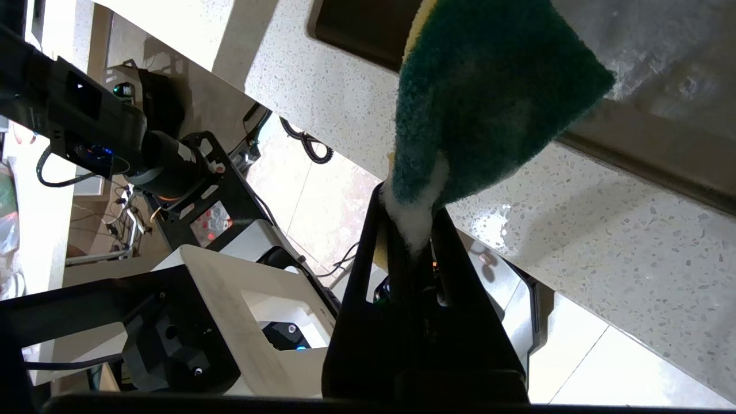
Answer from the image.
Query: Taking depth into account, what's the distance between the surface at (443, 61) and the sponge at pixel (488, 98)?
Result: 1.4 cm.
Query: Taking depth into account, what's the distance between the surface at (662, 37) and the surface at (478, 22)?
Result: 46.1 cm.
Query: how far away is the surface at (691, 219) from the surface at (120, 288)
Result: 36.9 cm.
